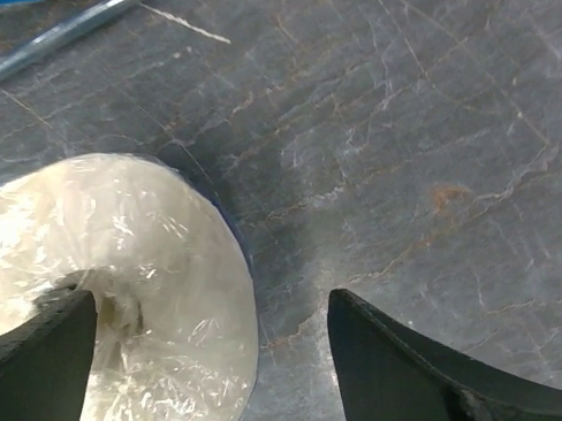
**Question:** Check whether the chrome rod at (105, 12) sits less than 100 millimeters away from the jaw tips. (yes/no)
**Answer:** no

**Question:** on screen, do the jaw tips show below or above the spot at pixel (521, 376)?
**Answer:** above

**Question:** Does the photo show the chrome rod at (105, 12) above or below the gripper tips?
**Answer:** above

